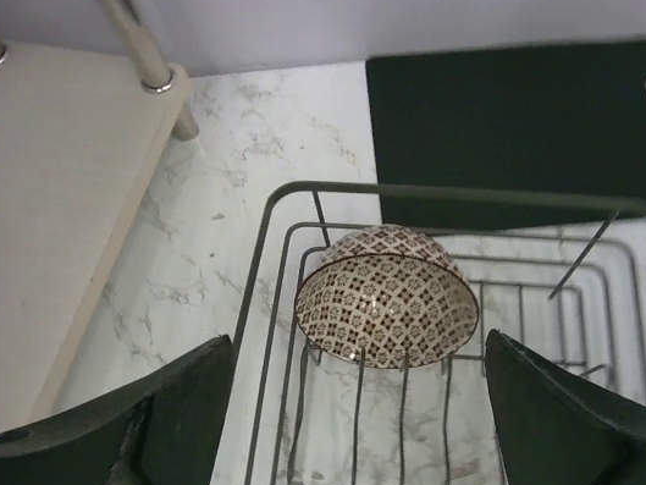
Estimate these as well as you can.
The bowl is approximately 11.1 centimetres in width.
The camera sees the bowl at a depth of 34.7 centimetres.
